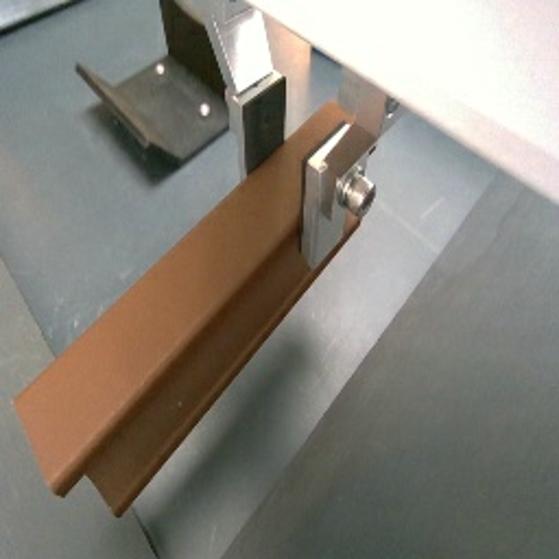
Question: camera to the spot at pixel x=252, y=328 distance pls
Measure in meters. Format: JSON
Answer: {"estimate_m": 0.140}

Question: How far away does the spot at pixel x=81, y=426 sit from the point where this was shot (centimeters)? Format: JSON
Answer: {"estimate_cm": 10.1}

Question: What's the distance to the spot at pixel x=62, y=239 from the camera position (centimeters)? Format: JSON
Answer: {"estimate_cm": 27.5}

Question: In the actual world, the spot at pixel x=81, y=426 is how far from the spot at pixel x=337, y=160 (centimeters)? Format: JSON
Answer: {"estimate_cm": 9.8}

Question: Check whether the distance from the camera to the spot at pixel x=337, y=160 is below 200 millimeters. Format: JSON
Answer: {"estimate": true}

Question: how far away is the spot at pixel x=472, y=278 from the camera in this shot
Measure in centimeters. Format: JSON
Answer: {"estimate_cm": 21.5}

